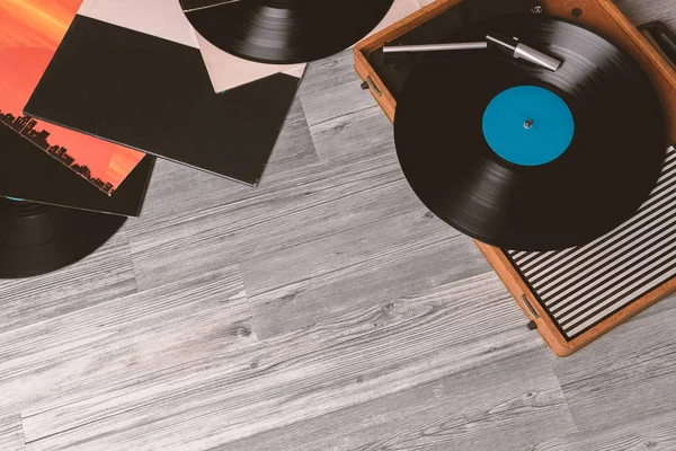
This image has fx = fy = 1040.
The real width of the blue record label seen at (528, 125) is roughly 0.10 m.
Side to side, the width of the black vinyl record seen at (563, 150) is about 0.30 m.
The estimated distance from the black vinyl record seen at (563, 150) to the blue record label seen at (528, 125) is 0.05 m.
